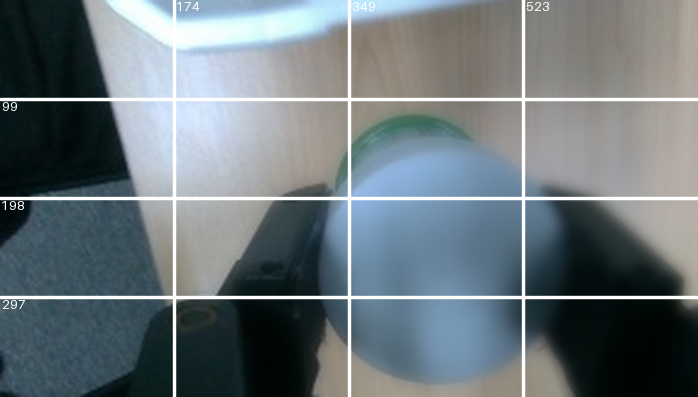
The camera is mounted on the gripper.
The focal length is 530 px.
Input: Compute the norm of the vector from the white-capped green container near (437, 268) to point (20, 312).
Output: 1094 mm
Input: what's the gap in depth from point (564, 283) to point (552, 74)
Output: 183 mm
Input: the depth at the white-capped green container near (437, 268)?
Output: 83 mm
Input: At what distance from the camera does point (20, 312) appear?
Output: 978 mm
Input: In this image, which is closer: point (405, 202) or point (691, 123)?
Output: point (405, 202)
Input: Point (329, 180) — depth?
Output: 281 mm
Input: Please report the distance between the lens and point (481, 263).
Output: 83 mm
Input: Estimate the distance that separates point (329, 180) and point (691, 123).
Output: 197 mm
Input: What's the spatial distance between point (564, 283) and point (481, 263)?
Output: 14 mm
